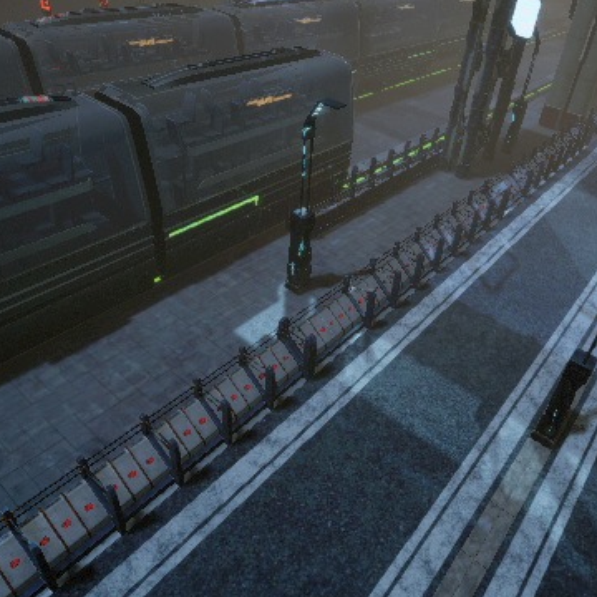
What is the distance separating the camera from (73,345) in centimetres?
1348

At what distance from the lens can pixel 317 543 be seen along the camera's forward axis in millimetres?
9912

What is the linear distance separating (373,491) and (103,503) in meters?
4.89

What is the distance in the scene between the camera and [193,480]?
1084cm

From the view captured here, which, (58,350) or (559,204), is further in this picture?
(559,204)

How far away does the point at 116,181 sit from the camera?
1379 cm

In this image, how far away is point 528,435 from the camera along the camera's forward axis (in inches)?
463

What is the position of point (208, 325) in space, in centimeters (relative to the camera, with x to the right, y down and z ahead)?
(-225, 65, 1415)

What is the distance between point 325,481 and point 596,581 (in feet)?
17.2

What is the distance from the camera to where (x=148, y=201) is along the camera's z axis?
13447 millimetres

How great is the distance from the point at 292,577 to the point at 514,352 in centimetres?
797

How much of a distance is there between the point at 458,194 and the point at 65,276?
14.4 meters

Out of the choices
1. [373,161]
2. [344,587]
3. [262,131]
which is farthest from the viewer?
[373,161]

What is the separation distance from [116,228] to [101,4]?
1353 centimetres

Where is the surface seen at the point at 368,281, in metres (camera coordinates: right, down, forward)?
(2.02, -0.53, 14.75)

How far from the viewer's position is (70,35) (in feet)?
110

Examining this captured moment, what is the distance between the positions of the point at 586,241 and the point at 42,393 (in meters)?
17.5

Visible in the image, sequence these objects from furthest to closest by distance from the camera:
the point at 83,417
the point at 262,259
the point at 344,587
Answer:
the point at 262,259
the point at 83,417
the point at 344,587

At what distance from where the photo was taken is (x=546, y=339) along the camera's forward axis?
46.6 ft

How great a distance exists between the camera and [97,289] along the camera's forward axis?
13701mm

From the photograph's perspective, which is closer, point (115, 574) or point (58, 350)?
point (115, 574)

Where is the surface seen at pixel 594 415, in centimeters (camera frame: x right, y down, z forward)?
(713, 279, 1220)
